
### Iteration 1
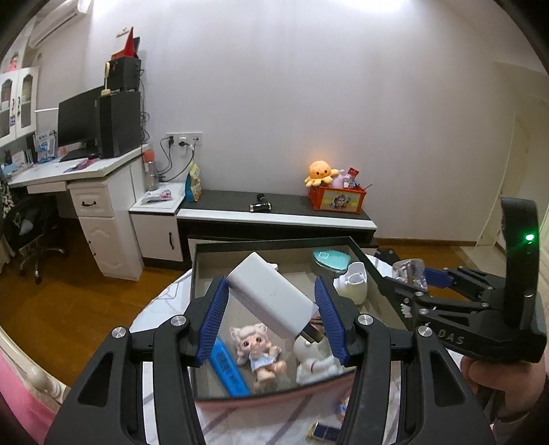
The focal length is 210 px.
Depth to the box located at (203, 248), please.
31.7 centimetres

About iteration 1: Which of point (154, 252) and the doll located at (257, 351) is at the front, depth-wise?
the doll located at (257, 351)


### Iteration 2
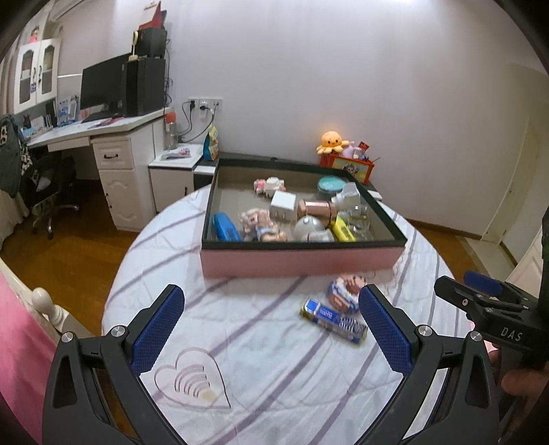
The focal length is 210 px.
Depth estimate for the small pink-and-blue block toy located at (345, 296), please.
22.0 centimetres

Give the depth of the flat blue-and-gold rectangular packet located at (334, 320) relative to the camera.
20.2 centimetres

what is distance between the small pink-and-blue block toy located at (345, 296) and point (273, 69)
136.5 centimetres


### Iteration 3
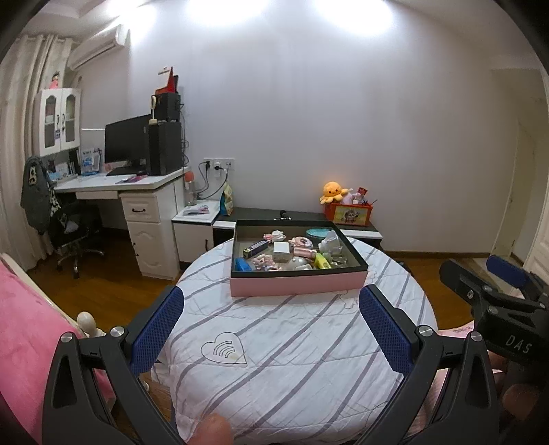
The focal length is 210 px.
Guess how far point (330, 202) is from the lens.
143.1 centimetres

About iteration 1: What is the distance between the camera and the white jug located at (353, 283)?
29.5 centimetres

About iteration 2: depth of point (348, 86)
110.7 centimetres

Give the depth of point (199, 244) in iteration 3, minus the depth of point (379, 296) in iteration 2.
132.7 centimetres

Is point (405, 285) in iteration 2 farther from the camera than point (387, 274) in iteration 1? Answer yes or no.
no

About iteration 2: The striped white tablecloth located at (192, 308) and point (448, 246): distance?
243.4 centimetres

